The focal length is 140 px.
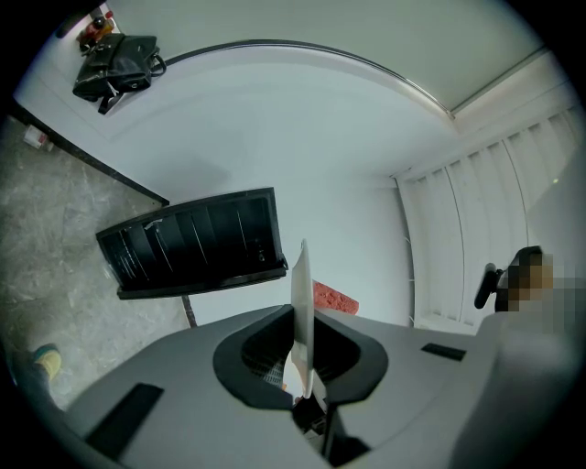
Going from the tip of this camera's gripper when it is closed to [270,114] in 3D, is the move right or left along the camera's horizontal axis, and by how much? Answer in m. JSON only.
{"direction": "left", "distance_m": 0.124}

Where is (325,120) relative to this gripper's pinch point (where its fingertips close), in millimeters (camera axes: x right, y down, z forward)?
(152, -660, 499)

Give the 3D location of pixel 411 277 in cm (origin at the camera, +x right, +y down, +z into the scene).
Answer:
(155.0, 57.9, 148.6)

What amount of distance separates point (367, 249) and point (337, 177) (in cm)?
85.5

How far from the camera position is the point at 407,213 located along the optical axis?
1455 millimetres

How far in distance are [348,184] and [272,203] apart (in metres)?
1.18

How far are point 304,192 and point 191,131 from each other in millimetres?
1038

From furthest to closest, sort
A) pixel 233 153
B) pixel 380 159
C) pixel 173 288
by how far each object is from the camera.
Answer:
pixel 380 159 > pixel 233 153 > pixel 173 288

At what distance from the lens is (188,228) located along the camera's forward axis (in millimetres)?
709

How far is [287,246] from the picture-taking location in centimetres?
129.2

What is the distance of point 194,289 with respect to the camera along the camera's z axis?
536 millimetres

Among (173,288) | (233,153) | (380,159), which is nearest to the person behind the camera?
(173,288)

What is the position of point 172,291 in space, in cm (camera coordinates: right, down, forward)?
(-59.6, 28.1, 51.1)

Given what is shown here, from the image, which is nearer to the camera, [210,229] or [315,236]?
[210,229]

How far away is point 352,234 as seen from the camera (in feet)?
4.62

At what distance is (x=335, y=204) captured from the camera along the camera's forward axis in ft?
4.56

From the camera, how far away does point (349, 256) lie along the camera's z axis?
1.38 meters

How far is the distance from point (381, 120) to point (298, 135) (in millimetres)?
517

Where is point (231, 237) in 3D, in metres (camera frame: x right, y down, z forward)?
(-0.387, 0.023, 0.788)

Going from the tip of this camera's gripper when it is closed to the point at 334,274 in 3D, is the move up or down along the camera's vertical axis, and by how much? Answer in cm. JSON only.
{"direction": "down", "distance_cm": 35.7}

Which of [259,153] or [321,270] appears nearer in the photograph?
[259,153]

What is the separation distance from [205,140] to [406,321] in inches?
108.59

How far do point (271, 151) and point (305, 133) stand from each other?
0.24 metres

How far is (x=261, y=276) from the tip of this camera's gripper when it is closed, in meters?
0.53

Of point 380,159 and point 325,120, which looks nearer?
point 325,120

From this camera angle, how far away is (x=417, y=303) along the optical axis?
4.435ft

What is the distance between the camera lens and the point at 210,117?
445 millimetres
